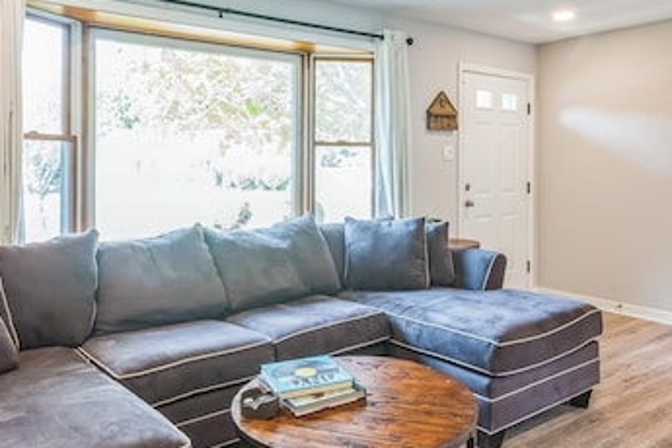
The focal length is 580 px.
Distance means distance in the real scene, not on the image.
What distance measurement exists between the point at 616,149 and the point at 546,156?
72cm

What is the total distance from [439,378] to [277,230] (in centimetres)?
161

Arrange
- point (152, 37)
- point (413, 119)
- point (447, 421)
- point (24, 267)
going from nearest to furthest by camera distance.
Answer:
point (447, 421) → point (24, 267) → point (152, 37) → point (413, 119)

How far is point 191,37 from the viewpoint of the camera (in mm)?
3870

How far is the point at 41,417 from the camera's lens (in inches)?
73.7

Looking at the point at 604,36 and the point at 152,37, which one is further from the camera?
the point at 604,36

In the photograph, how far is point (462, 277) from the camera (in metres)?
3.76

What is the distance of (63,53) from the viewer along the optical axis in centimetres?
341

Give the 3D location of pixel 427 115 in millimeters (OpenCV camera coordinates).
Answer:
(763, -909, 4755)

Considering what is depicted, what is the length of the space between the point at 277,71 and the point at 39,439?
3146 mm

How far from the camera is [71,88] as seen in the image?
3432 millimetres

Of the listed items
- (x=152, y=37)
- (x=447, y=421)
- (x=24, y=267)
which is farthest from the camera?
(x=152, y=37)

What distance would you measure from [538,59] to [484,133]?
1106 millimetres

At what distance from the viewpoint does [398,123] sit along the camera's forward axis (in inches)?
175

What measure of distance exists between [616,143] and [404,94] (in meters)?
2.05

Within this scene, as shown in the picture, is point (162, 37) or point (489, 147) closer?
point (162, 37)

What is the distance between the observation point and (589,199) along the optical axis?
5.34 meters

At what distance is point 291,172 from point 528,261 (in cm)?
271

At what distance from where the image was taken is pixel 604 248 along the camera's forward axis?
5244mm

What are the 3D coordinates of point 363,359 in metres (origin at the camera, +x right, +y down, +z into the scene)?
(0.12, 0.55, 2.51)

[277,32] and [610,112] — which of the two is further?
[610,112]

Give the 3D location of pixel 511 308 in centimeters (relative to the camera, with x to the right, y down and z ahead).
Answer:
(91, 42, 308)

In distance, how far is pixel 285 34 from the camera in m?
3.92
